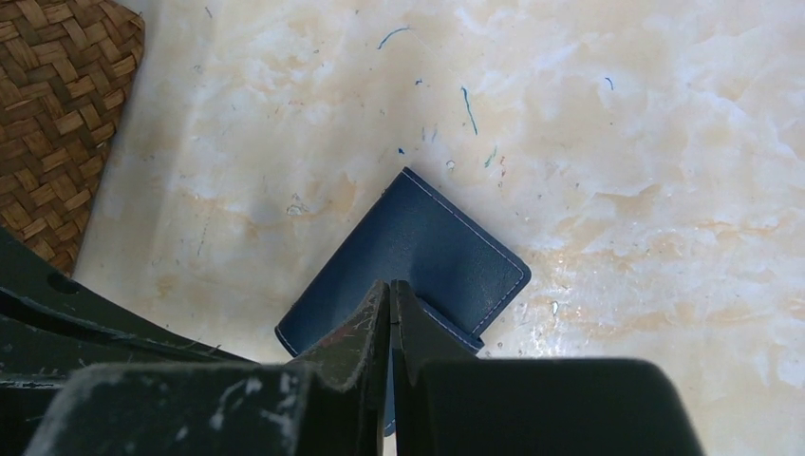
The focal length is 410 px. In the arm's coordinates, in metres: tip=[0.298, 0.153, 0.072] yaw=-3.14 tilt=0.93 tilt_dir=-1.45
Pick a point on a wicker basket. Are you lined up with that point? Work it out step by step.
Wicker basket: pixel (71, 42)
Where the gripper would land if it went straight down: (412, 278)
Error right in the image: about -0.154 m
Error up in the image: about 0.109 m
Image right, in the arm's axes = (cos(yaw), sin(yaw)) = (cos(-3.14), sin(-3.14)) = (-1.000, -0.002)
Image up, in the arm's axes = (-sin(yaw), cos(yaw)) = (0.002, -1.000)
Move = error right * image right + error up * image up = -0.154 * (-1.000, -0.002) + 0.109 * (0.002, -1.000) = (0.154, -0.109) m
Target = tip + move = (0.298, 0.153) + (0.154, -0.109) = (0.452, 0.044) m
Length of the move = sqrt(0.154^2 + (-0.109)^2) = 0.189 m
Lined up (within 0.02 m)? 0.189 >= 0.02, so no
